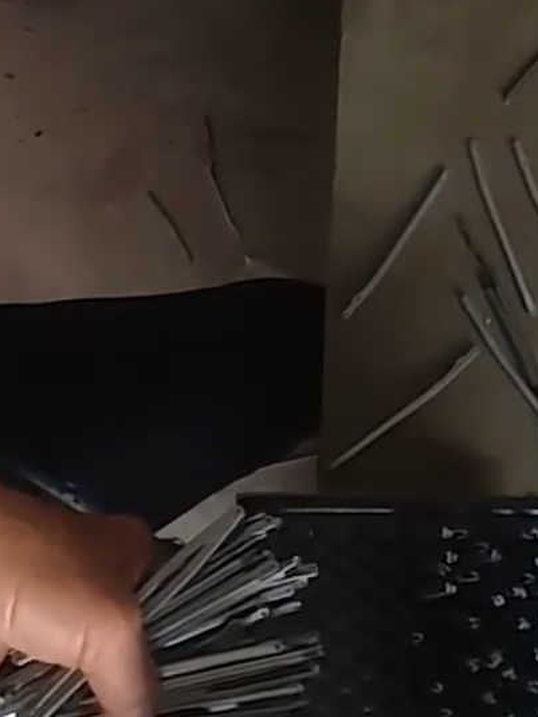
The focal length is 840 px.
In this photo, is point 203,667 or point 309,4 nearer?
point 203,667

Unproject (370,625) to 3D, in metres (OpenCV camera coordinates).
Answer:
(0.041, 0.108, 0.350)

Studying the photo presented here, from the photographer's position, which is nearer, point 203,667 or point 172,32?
point 203,667

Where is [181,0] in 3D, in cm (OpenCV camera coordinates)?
(-11.4, -46.8, 108.1)

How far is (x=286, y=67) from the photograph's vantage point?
1.055 meters

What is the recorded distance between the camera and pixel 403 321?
0.468m

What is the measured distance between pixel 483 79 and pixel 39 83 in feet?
2.250

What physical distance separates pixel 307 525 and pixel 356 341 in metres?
0.138

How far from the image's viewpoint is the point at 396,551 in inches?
14.20

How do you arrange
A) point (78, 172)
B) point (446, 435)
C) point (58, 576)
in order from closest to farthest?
point (58, 576)
point (446, 435)
point (78, 172)

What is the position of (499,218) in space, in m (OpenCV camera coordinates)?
(0.130, -0.080, 0.488)

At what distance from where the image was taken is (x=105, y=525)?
12.37 inches

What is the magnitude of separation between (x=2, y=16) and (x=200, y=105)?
27.5cm

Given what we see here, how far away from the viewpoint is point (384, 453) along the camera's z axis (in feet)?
1.483

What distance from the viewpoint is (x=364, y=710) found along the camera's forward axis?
0.340 metres

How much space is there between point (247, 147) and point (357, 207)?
1.945ft

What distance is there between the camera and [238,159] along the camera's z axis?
1.036m

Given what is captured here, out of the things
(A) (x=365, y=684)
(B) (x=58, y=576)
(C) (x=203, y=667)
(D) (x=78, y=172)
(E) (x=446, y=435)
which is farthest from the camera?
(D) (x=78, y=172)

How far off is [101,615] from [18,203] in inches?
30.74

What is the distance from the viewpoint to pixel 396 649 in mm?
350

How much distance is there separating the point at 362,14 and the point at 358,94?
5.3cm

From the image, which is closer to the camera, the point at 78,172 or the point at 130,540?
the point at 130,540

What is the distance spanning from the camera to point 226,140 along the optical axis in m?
1.042
